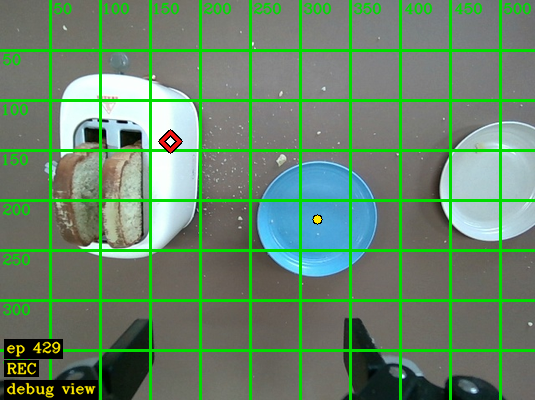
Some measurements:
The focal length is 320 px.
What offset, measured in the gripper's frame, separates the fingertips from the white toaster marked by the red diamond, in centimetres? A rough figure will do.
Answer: left 11 cm; up 12 cm; forward 23 cm
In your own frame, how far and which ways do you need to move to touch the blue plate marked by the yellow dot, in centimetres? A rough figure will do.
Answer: right 9 cm; up 0 cm; forward 39 cm
